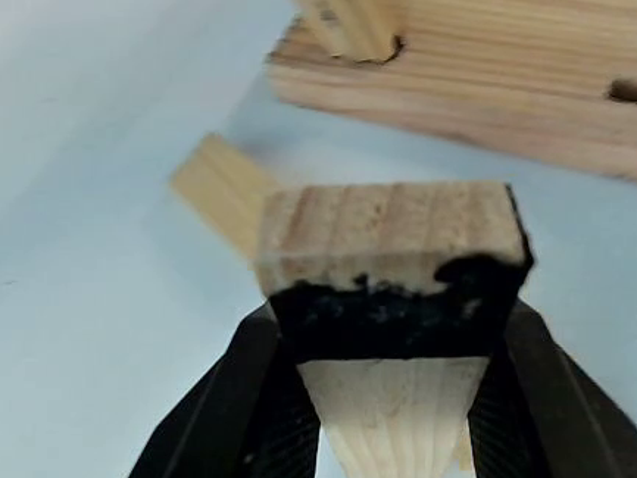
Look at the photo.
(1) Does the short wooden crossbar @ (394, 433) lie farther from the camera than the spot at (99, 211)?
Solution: No.
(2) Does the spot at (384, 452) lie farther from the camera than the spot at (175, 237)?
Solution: No.
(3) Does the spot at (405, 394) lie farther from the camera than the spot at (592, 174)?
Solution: No.
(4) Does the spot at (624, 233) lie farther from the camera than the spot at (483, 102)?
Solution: No.
